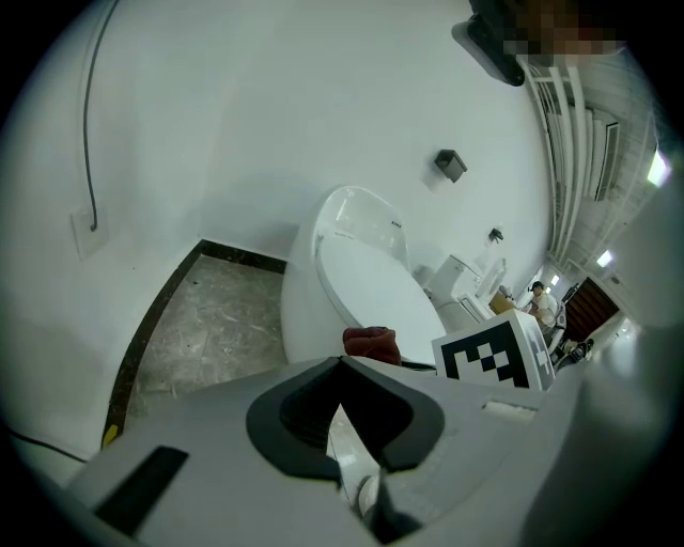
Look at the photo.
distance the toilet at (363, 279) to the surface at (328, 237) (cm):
16.7
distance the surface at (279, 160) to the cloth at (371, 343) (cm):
79.4
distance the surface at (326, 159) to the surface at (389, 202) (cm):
41.5
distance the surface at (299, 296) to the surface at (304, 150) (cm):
65.7
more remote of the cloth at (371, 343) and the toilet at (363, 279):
toilet
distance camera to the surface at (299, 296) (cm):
38.1
